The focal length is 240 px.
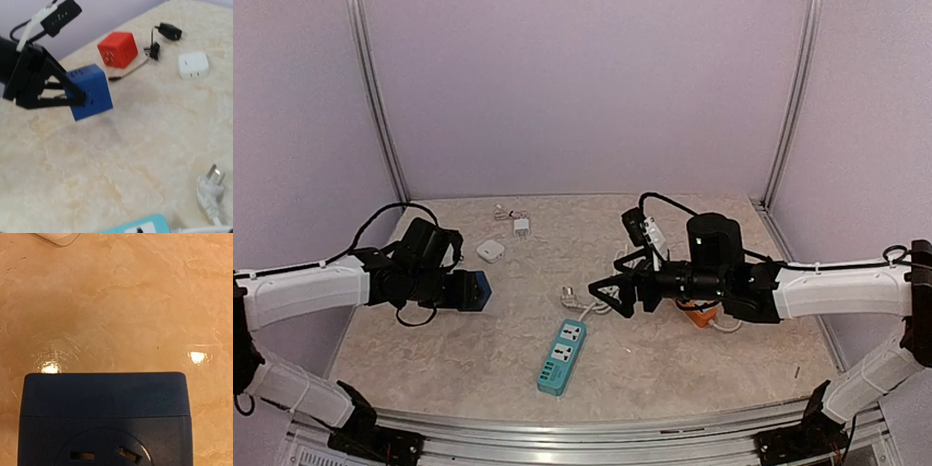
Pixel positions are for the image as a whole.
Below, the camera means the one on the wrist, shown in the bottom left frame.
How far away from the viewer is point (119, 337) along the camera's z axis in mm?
208

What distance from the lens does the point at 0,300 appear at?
0.191 meters

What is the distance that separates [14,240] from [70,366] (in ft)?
0.457

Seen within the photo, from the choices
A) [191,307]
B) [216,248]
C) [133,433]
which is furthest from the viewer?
[216,248]

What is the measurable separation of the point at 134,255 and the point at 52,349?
126mm

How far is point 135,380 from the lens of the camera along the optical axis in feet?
0.263

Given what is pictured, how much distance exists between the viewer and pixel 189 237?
259mm

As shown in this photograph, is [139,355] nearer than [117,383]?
No

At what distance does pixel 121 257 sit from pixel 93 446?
200 mm

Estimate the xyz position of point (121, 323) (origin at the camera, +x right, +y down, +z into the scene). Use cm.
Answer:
(0.5, -2.2, 21.1)

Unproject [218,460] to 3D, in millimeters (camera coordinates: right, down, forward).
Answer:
(101, 106, 204)

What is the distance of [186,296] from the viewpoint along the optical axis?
235 millimetres

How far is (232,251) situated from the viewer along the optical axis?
27.3 centimetres

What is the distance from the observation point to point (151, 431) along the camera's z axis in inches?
2.88

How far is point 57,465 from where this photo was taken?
6.8 cm

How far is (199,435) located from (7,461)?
16.9 cm

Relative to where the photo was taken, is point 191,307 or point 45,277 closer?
point 45,277
